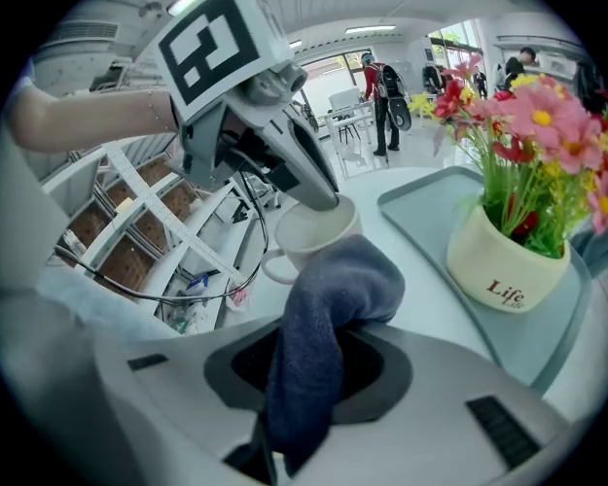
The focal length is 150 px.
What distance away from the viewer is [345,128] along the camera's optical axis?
2624 mm

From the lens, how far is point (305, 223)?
6.03 inches

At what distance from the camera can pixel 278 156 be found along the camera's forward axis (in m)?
0.091

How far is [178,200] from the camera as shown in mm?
1364

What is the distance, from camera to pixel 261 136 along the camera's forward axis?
7.8 cm

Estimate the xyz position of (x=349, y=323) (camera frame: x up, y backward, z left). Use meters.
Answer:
(-0.048, -0.079, -0.027)

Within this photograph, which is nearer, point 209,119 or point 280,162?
point 209,119

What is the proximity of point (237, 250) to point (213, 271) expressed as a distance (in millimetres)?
298

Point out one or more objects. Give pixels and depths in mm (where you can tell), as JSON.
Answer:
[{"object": "mug", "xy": [307, 234]}, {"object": "cloth", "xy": [326, 296], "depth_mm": 77}]

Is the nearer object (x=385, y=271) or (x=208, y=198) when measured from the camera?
(x=385, y=271)

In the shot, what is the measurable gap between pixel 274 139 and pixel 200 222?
1240 millimetres

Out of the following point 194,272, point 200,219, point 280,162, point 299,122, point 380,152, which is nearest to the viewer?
point 280,162

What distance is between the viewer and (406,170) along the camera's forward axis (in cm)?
28.1

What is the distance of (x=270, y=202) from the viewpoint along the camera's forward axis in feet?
6.850

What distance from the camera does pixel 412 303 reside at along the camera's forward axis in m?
0.126

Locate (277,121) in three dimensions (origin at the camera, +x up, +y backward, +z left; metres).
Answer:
(0.086, -0.086, 0.019)

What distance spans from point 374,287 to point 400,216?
0.571ft

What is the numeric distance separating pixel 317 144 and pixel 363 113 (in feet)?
9.618
